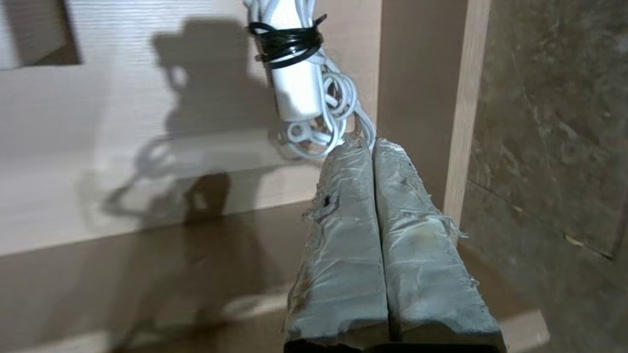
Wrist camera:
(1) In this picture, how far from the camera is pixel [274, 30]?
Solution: Pixel [274, 30] sits 29.4 cm from the camera.
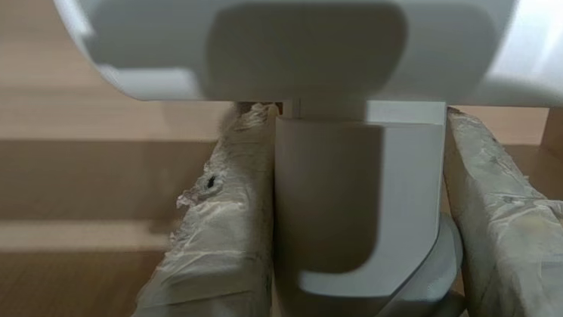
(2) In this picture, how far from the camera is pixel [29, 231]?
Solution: Pixel [29, 231] sits 31.5 cm from the camera.
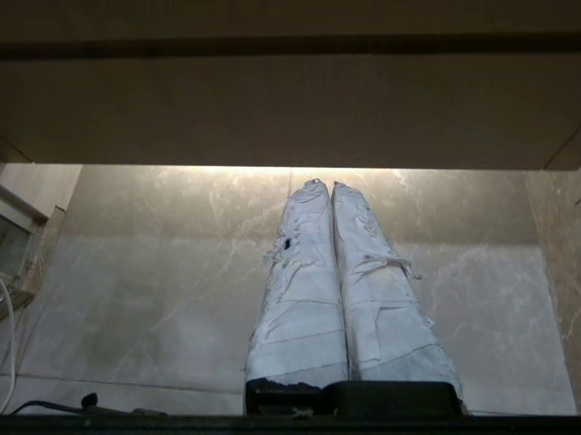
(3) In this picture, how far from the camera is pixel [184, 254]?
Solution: Pixel [184, 254] sits 90.5 cm from the camera.
